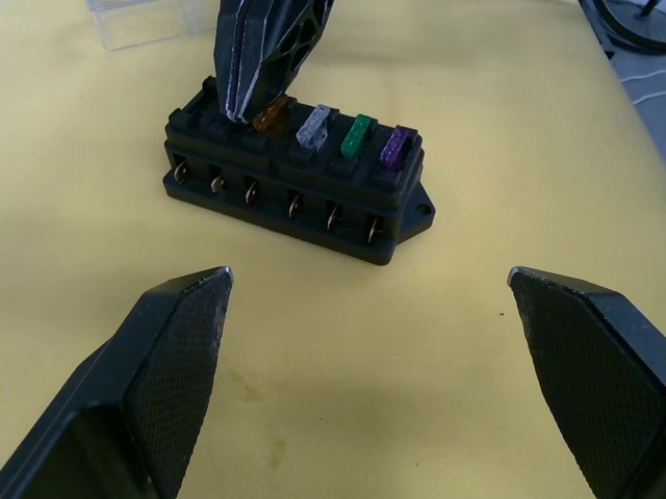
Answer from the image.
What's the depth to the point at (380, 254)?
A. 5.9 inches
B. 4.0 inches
A
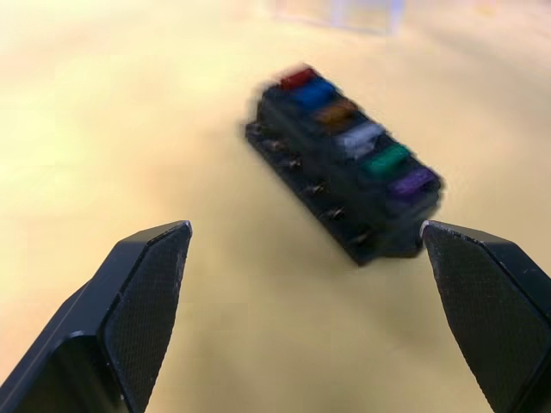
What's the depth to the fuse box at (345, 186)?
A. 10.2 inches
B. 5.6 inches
B
